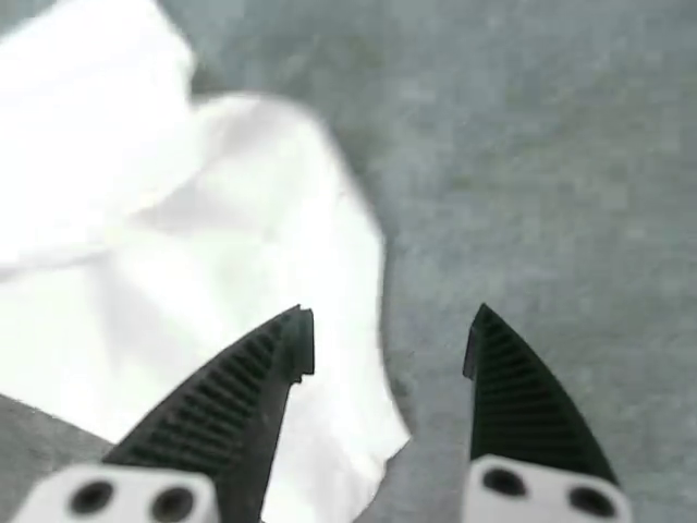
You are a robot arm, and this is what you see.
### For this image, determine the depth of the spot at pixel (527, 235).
around 172 mm

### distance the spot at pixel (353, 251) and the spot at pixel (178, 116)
around 74 mm

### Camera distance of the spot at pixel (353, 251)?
around 178 mm

